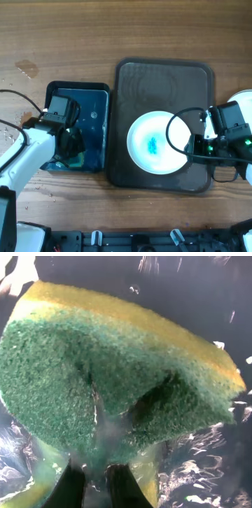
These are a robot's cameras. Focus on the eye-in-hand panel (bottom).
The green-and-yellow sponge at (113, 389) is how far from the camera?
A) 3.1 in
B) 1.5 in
A

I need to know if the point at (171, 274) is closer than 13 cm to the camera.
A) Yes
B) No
A

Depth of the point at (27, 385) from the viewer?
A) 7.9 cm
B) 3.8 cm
A

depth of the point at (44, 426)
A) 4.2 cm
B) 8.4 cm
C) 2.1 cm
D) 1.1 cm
B

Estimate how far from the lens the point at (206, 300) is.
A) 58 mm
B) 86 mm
B

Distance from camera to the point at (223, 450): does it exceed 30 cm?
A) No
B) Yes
A

